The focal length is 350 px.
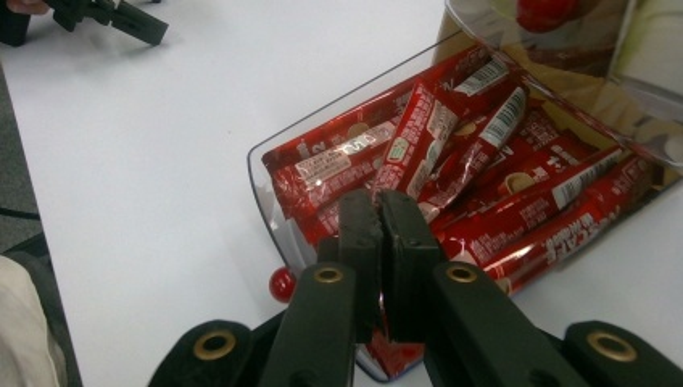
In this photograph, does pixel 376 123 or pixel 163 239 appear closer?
pixel 376 123

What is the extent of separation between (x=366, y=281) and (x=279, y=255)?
5.38 inches

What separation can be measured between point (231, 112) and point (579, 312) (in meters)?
0.266

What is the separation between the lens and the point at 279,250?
0.193m

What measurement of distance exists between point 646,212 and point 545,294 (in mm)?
99

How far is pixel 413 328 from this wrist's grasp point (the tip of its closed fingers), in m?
0.043

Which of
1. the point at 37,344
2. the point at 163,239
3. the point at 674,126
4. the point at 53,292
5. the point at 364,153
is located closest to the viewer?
the point at 674,126

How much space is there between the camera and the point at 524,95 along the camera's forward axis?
0.176m

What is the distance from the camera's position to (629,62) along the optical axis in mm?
110

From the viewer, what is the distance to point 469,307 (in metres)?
0.060

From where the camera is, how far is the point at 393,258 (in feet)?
0.252

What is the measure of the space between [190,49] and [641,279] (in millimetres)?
381

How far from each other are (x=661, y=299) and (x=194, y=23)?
425mm

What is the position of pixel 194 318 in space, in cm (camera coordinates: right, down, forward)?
(-7.9, 6.7, 18.7)

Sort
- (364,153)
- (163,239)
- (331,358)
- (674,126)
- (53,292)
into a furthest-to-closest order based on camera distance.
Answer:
1. (53,292)
2. (163,239)
3. (364,153)
4. (674,126)
5. (331,358)

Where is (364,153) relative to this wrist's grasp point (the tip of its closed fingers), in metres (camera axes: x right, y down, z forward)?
(0.003, -0.026, 0.064)

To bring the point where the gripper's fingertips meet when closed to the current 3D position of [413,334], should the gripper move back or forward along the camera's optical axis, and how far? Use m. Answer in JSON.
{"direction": "back", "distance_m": 0.035}

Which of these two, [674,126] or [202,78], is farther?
[202,78]

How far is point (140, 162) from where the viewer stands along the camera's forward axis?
24.7 cm

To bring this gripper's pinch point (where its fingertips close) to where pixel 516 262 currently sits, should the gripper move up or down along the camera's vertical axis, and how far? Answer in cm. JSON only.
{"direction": "down", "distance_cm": 2.0}

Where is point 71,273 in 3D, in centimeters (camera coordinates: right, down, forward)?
(-15.6, 4.6, 20.1)

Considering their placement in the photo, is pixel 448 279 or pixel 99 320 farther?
pixel 99 320

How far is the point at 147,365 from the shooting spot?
0.175m

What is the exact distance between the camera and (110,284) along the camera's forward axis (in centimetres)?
19.7

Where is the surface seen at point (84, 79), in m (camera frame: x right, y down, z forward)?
(-0.219, -0.097, 0.297)

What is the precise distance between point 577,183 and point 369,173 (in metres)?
0.091

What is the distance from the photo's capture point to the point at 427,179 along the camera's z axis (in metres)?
0.163
